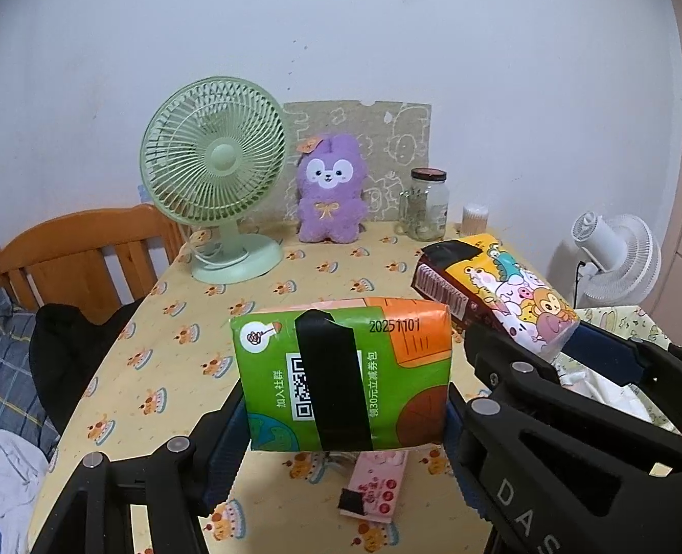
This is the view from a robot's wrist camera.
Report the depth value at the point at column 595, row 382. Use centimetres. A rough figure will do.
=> 23 centimetres
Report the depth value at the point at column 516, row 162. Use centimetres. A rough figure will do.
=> 66 centimetres
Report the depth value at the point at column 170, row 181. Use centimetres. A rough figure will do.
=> 36 centimetres
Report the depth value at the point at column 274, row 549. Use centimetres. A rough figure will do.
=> 16 centimetres
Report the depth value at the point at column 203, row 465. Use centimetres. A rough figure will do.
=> 6 centimetres
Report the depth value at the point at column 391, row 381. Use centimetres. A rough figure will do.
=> 9 centimetres
